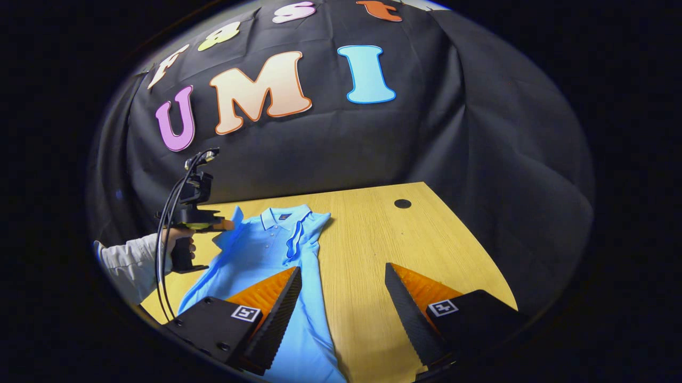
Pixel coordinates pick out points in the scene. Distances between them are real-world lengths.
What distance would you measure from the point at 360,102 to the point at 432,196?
17.08 inches

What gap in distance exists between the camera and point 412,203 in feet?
1.67

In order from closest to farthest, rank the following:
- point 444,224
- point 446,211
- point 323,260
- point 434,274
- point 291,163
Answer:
point 434,274
point 323,260
point 444,224
point 446,211
point 291,163

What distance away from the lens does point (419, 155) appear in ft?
2.02

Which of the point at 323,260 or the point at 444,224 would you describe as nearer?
the point at 323,260

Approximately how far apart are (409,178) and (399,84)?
42.8 centimetres

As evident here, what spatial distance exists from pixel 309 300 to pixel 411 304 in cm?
24.9

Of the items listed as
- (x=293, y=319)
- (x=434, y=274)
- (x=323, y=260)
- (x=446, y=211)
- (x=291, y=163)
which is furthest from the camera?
(x=291, y=163)

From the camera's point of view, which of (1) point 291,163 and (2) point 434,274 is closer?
(2) point 434,274

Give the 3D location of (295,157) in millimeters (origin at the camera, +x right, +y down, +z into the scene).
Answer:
(-157, -150, 560)

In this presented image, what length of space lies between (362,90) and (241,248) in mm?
658

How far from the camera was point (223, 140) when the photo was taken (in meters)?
0.48

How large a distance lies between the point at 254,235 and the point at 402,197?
48.5cm

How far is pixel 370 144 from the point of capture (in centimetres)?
56.1

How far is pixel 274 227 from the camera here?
45.9 cm

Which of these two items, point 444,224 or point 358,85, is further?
point 358,85

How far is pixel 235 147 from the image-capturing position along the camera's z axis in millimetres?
506

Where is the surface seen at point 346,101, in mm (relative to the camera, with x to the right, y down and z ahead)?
(17, -348, 473)

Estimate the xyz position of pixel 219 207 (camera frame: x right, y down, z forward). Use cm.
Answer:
(-53.3, 5.9, 60.2)

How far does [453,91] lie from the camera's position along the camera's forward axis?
0.46 metres

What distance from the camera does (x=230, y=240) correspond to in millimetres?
387

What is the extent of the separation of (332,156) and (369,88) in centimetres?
30.4

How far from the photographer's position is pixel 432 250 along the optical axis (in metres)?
0.33
